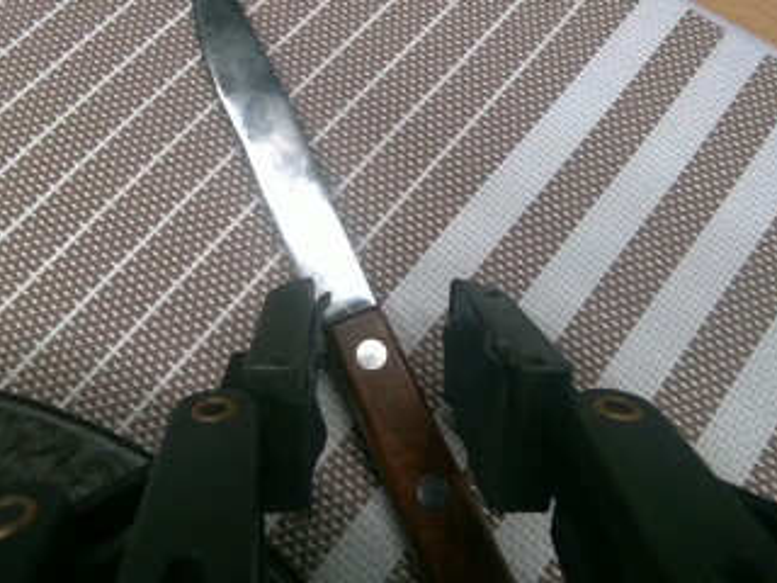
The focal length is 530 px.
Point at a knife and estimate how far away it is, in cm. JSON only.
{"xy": [457, 552], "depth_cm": 7.8}
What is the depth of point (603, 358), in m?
0.11
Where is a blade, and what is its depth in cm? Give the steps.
Pixel: (292, 180)
Edge pixels: (253, 166), (306, 143)
Span in the image = √((306 - 253)² + (166 - 143)²) = 58 px
True span ≈ 1.3 cm
Depth = focal length × true span / span in the image = 530 × 1.3 / 58 = 11.9 cm
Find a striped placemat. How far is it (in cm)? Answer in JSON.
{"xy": [581, 156], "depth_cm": 12.8}
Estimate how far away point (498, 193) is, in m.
0.12
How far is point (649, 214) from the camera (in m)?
0.12
